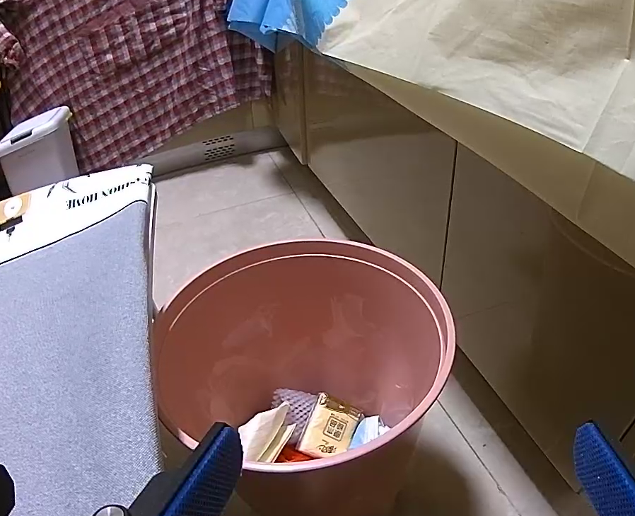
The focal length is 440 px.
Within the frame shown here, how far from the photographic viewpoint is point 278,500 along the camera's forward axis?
0.282m

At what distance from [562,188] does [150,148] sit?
4.050ft

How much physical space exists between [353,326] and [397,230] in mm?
222

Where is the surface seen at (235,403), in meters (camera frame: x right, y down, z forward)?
(-0.095, 0.157, 0.459)

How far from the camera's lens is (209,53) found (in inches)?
44.14

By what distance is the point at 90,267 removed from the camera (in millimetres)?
365

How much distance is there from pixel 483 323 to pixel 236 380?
281mm

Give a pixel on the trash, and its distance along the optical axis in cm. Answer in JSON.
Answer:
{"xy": [314, 424], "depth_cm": 45.3}

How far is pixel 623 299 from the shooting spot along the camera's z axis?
25.1 cm

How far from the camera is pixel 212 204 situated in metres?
1.153

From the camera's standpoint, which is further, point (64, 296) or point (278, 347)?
point (278, 347)

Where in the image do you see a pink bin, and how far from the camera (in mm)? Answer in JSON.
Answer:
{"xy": [414, 300], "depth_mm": 379}

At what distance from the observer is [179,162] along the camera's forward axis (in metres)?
1.340

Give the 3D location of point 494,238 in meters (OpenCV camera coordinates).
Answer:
(0.171, -0.022, 0.399)

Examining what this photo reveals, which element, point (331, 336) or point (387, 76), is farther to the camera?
point (331, 336)

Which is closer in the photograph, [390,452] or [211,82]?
[390,452]

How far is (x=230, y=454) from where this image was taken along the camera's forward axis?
0.103 metres

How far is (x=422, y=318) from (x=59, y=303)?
0.325 metres

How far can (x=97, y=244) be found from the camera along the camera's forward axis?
39.7cm
